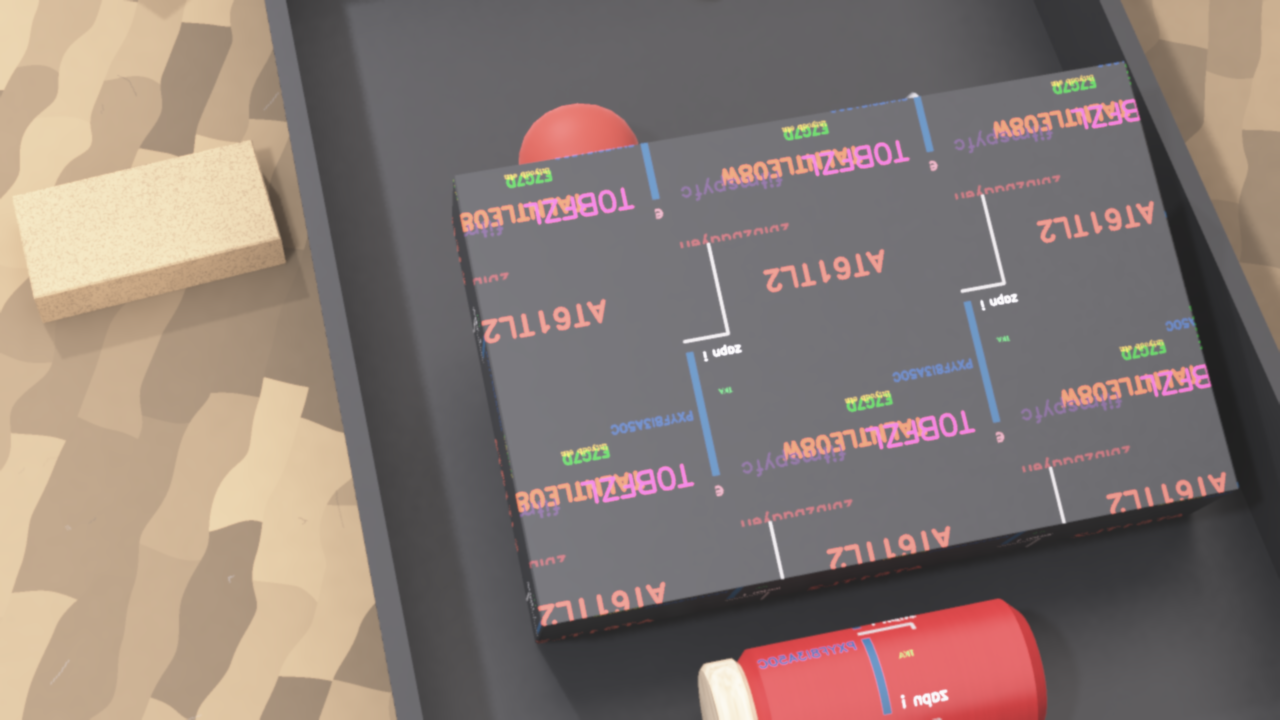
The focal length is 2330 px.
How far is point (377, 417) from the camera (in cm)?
106.5
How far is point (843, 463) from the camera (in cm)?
96.8
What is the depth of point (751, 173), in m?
0.995
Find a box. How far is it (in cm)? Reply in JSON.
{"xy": [834, 348], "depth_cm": 98.0}
